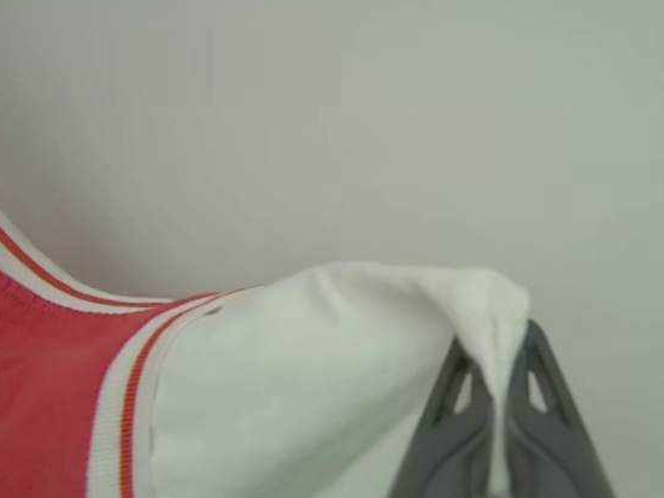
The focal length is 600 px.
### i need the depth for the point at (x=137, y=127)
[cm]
The camera is 31.1 cm from the point at (x=137, y=127).

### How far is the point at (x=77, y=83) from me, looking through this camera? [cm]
It's 31.6 cm away.

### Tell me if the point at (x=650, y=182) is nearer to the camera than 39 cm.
Yes

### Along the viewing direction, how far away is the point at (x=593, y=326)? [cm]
It's roughly 25.7 cm from the lens.

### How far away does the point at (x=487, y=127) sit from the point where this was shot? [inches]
9.9 in.

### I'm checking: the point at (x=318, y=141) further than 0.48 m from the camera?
No

